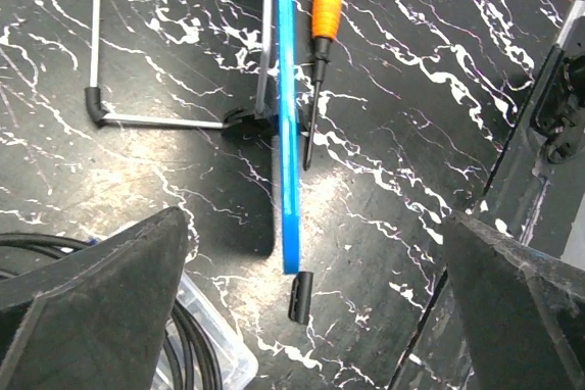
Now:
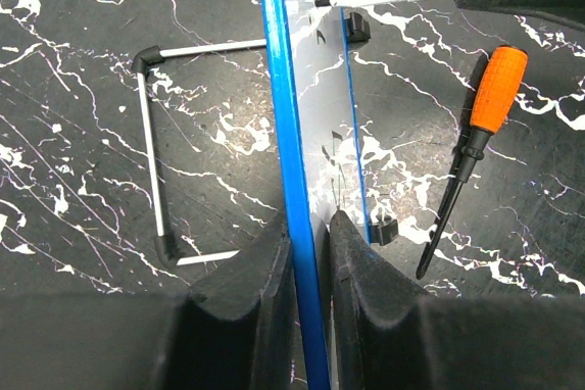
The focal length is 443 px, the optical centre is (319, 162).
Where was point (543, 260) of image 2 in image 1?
[414, 175]
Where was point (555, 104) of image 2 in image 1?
[419, 60]
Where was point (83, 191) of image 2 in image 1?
[3, 40]
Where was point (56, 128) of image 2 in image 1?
out of view
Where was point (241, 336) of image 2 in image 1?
on the gripper
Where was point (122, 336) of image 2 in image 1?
on the gripper
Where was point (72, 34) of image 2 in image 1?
out of view
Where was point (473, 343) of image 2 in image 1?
on the gripper
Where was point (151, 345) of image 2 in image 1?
on the gripper
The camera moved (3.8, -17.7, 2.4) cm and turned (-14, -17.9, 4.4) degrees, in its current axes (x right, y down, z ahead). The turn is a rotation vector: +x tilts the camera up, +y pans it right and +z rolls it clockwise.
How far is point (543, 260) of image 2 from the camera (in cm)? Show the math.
Same point in image 1: (414, 175)
Lens distortion: small
Corrected for the turn = (414, 175) rotated by (14, 17.9, -4.4) degrees = (577, 44)
Parallax in y = 44 - 260 = -216 px
Pixels from centre = 44 - 162 = -118 px
Depth = (focal length * move down - pixels from centre * move ahead) / parallax = (443 * (-17.7) - (-118) * 2.4) / (-216) = (-7841.1 - (-283.2)) / (-216) = -7557.9 / (-216) = 35.0 cm
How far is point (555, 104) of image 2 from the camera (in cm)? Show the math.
Same point in image 1: (419, 60)
Lens distortion: small
Corrected for the turn = (419, 60) rotated by (14, 17.9, -4.4) degrees = (587, -104)
Parallax in y = -104 - 104 = -208 px
Pixels from centre = -104 - 162 = -266 px
Depth = (focal length * move down - pixels from centre * move ahead) / parallax = (443 * (-17.7) - (-266) * 2.4) / (-208) = (-7841.1 - (-638.4)) / (-208) = -7202.7 / (-208) = 34.6 cm
